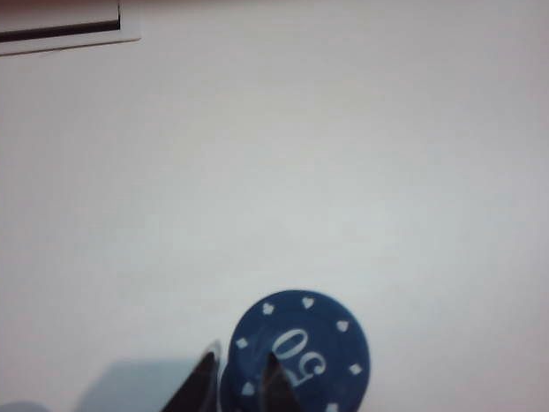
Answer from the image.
Question: When you look at this photo, can you tell me which of the two, the chip @ (300, 353) or the spot at (178, 249), is positioned farther away from the camera that took it? Answer in a sentence.
Answer: It would be the spot at (178, 249).

Question: how far away is the spot at (523, 251) from the camera in this shot
Answer in a sentence.
Answer: I'd estimate 19.4cm.

Question: How far apart are the spot at (470, 173) and the chip @ (300, 353) in real space, point to point? Tell me briefly.
Answer: About 16.1cm, straight-line.

Question: Pick the farther one: the spot at (131, 388) or the spot at (250, 243). Answer in a sentence.
Answer: The spot at (250, 243) is deeper.

Question: Estimate depth: the spot at (85, 198). Tell me briefly.
Answer: 20.6cm from the camera.

Question: Give the depth of the spot at (51, 290) relative to the camera. Tell me briefly.
Answer: 17.7cm or so.

Question: From the camera's point of view, is the spot at (470, 173) more than 9.3cm away? True or false?
Answer: true

